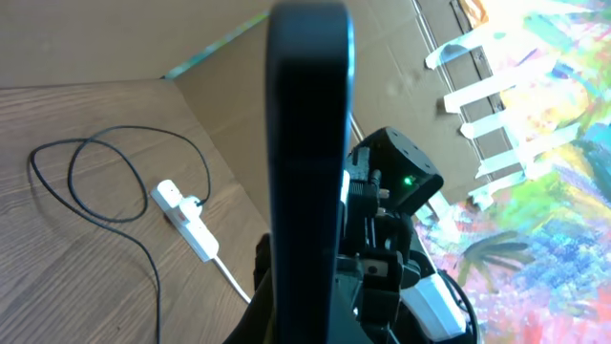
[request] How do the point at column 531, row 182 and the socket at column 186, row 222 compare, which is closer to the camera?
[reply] The nearer one is the socket at column 186, row 222.
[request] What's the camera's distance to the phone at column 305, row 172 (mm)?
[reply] Estimated at 49 mm.
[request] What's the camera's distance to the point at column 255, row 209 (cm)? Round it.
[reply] Looks like 111 cm.
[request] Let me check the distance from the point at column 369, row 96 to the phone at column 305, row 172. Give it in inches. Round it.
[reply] Looks like 38 in.
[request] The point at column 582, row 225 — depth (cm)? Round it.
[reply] About 106 cm.
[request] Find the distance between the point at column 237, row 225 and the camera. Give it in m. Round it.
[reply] Close to 0.93 m.
